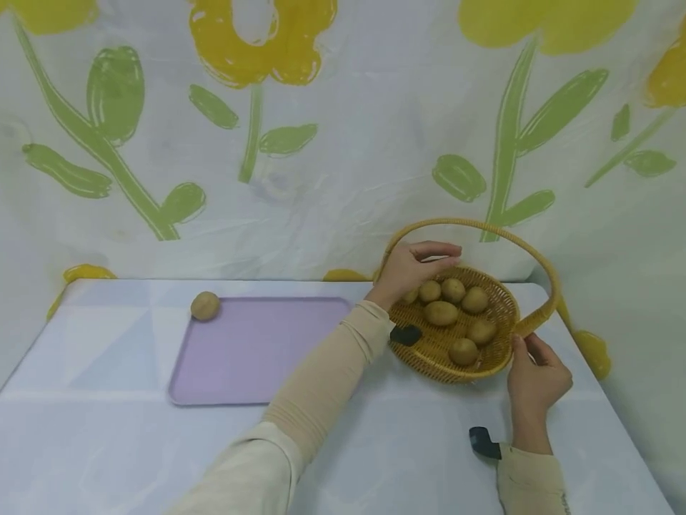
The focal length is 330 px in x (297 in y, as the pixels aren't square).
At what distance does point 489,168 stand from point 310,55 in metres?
0.326

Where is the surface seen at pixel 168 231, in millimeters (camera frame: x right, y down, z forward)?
(-317, -51, 606)

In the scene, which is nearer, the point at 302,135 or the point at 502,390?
the point at 302,135

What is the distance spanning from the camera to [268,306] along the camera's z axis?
0.674 meters

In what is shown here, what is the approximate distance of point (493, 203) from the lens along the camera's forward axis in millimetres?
594

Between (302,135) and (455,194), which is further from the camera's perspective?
(455,194)

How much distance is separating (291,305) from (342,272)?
13.0 centimetres

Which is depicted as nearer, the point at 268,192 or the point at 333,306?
the point at 268,192

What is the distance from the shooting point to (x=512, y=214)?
631 millimetres

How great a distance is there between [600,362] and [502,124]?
0.502 meters

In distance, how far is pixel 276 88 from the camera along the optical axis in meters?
0.441

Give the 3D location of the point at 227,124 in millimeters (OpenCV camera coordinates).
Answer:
(-165, -211, 479)

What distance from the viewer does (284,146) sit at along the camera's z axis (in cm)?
50.2

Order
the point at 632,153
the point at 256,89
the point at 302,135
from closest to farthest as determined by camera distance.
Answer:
1. the point at 256,89
2. the point at 302,135
3. the point at 632,153

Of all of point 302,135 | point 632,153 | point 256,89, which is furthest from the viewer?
point 632,153

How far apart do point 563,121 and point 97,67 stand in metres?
0.637

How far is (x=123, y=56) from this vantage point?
40.4cm

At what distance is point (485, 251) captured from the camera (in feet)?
2.238

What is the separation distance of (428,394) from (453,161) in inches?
16.45

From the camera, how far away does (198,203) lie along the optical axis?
1.867 ft

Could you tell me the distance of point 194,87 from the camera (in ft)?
1.444

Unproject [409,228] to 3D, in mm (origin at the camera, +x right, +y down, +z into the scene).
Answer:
(101, -48, 505)

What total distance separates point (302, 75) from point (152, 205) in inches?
13.57
